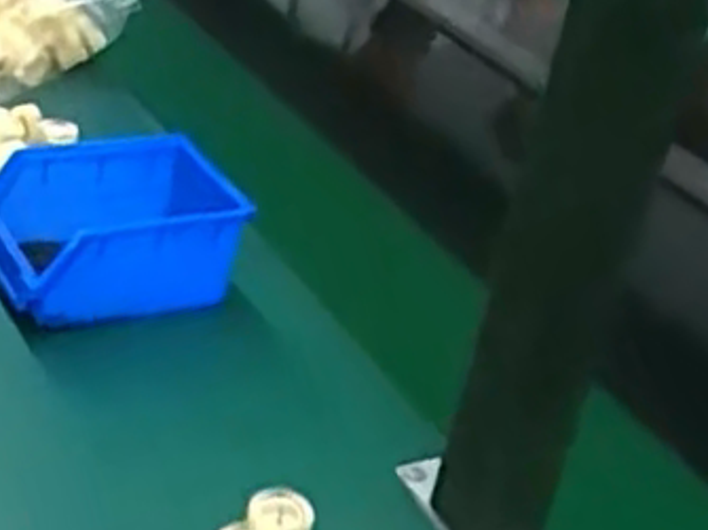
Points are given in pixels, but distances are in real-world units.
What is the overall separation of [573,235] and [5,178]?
1.224 feet

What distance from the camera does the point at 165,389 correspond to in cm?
74.3

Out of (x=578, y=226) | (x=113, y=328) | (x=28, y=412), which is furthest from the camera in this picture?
(x=113, y=328)

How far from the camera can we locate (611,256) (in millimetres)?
627

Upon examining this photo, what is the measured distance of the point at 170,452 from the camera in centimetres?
69.7

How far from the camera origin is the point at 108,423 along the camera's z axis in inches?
27.97

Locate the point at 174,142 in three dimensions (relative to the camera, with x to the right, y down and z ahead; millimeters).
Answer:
(-115, -78, 835)

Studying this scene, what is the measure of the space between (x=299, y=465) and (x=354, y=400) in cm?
7.4

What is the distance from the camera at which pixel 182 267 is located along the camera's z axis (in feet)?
2.558

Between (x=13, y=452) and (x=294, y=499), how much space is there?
145 millimetres

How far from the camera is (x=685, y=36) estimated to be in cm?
57.0

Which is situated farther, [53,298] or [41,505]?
[53,298]

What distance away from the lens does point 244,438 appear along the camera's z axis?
0.712 metres

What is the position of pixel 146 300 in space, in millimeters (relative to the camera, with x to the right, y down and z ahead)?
(-123, 22, 781)

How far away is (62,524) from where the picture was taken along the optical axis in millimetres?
638

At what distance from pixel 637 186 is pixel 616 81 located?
0.055m

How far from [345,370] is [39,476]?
0.201 meters

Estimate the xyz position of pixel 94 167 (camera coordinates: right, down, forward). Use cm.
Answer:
(-16.4, -6.1, 82.3)

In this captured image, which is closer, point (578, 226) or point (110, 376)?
point (578, 226)

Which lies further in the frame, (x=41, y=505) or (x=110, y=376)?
(x=110, y=376)

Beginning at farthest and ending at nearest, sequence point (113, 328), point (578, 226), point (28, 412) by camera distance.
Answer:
point (113, 328)
point (28, 412)
point (578, 226)

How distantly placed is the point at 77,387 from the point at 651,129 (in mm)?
343

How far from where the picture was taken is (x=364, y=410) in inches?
29.80
